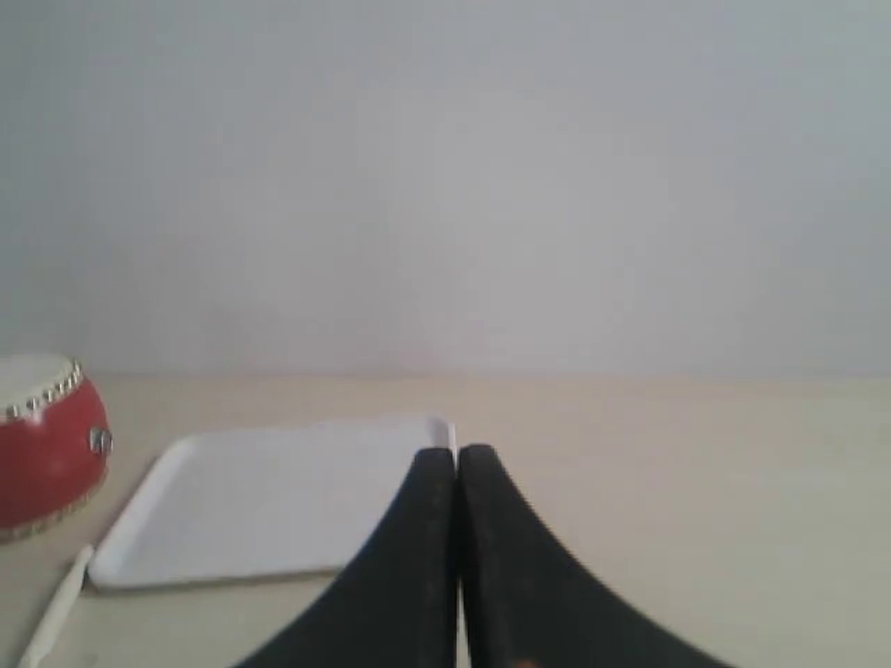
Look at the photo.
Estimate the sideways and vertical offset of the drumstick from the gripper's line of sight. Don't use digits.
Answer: left: twenty-five centimetres, down: twenty-seven centimetres
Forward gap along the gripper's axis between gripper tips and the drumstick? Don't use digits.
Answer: twenty-four centimetres
